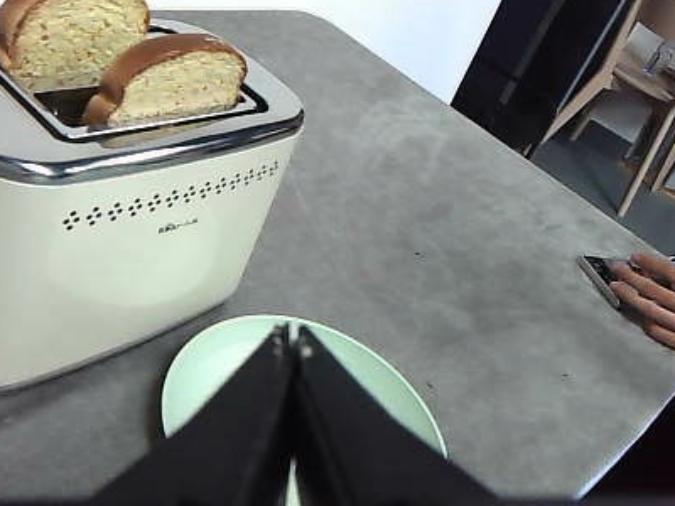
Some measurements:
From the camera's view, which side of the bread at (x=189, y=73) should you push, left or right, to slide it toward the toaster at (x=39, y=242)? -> Right.
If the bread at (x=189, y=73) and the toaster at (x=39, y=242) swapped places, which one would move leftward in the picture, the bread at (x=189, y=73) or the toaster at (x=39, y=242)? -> The bread.
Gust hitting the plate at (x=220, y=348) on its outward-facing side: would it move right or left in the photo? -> Right.
